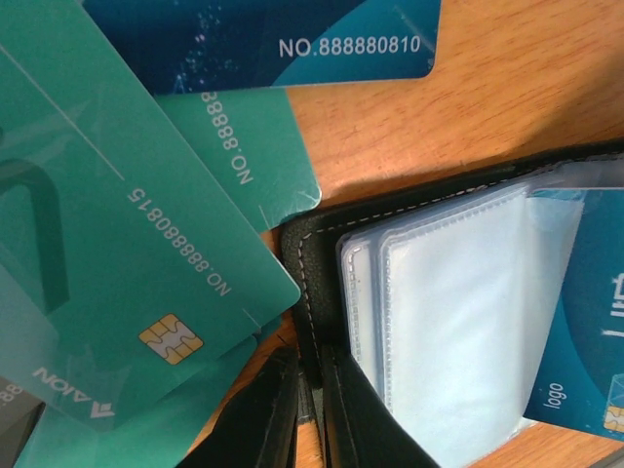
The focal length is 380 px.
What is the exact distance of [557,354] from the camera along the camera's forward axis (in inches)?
4.21

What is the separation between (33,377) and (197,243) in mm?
41

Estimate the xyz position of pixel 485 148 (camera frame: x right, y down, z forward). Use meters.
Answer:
(0.041, -0.019, 0.088)

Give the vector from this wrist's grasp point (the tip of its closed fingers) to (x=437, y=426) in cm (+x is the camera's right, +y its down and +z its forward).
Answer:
(3.6, 2.3, 1.4)

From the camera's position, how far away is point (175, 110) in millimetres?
64

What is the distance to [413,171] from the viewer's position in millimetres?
85

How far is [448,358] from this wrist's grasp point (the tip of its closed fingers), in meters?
0.036

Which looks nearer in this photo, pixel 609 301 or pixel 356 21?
pixel 356 21

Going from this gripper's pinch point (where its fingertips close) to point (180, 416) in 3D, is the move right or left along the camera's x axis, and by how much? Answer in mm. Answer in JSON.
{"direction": "left", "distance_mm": 31}

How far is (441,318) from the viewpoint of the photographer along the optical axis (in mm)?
92

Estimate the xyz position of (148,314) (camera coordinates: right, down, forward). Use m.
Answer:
(-0.031, 0.016, 0.074)

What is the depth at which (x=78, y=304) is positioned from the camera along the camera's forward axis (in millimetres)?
69

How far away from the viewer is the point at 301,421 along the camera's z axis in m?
0.105

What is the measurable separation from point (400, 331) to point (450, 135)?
1.80 inches

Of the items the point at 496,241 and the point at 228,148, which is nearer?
the point at 228,148

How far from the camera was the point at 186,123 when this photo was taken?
65 mm

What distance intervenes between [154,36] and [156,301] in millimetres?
47

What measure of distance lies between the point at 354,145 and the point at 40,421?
86 mm

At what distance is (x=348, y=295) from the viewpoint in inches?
3.20

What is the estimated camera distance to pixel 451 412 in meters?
0.109

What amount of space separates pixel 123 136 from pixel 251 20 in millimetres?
28

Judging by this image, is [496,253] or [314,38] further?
[496,253]

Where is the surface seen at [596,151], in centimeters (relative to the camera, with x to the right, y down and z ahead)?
(7.2, -2.0, 9.5)

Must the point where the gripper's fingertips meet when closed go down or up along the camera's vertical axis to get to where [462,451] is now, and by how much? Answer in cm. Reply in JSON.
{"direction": "down", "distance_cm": 3.6}

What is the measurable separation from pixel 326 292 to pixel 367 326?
0.012m
